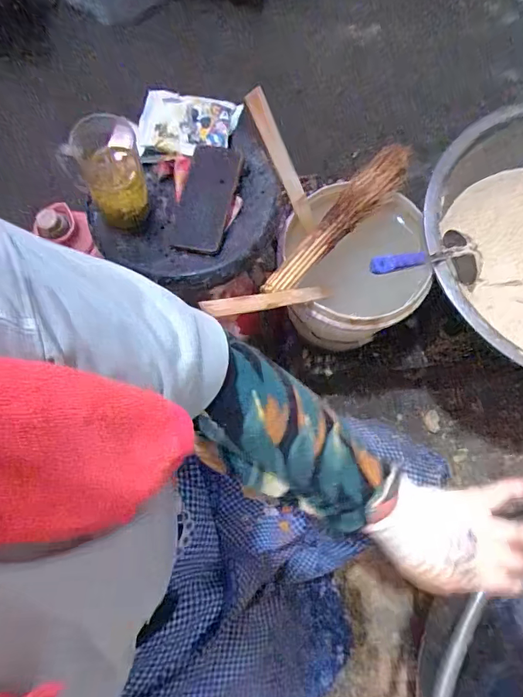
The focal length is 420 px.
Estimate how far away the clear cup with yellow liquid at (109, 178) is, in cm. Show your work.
Opposite edges: (94, 113), (120, 229)
True span parallel to the image plane ≈ 17.2 cm
Span in pixels = √((120 - 94)² + (229 - 113)²) = 119 px
Depth = focal length × true span / span in pixels = 420 × 17.2 / 119 = 60.7 cm
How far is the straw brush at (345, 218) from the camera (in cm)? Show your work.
Opposite edges: (261, 291), (411, 149)
True span parallel to the image plane ≈ 33.6 cm
Span in pixels = √((411 - 261)² + (291 - 149)²) = 207 px
Depth = focal length × true span / span in pixels = 420 × 33.6 / 207 = 68.2 cm
